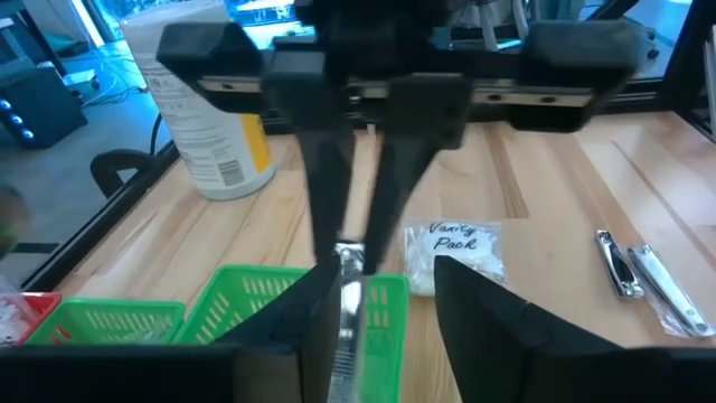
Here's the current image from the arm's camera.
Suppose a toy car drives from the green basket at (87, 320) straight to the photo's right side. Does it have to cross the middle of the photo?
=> yes
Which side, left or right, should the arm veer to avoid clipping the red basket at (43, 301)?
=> right
